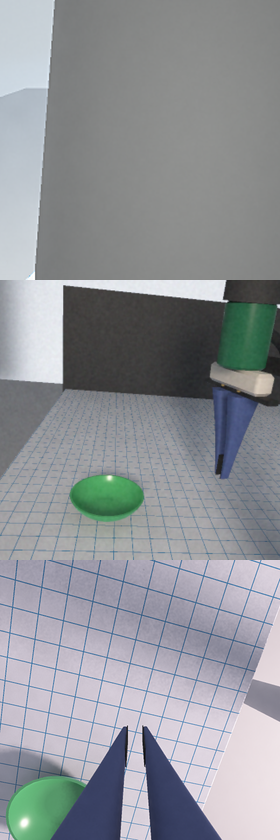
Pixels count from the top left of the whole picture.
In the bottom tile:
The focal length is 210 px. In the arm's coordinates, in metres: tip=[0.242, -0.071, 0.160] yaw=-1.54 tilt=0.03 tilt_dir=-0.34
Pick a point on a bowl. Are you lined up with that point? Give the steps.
Bowl: pixel (41, 807)
Where the gripper would land: (134, 698)
Offset right in the picture ≈ -0.123 m
Offset up in the picture ≈ -0.144 m
Picture right, in the arm's axes = (cos(yaw), sin(yaw)) = (cos(-1.54), sin(-1.54)) = (0.031, -1.000)
Picture up, in the arm's axes = (-sin(yaw), cos(yaw)) = (1.000, 0.031)
Move = offset right · picture right + offset up · picture up = -0.123 · (0.031, -1.000) + (-0.144) · (1.000, 0.031) = (-0.148, 0.119) m
Target = tip + move = (0.242, -0.071) + (-0.148, 0.119) = (0.094, 0.048) m
Distance to move = √((-0.148)² + 0.119²) = 0.190 m
Lined up (within 0.02 m)? 0.190 ≥ 0.02, so no
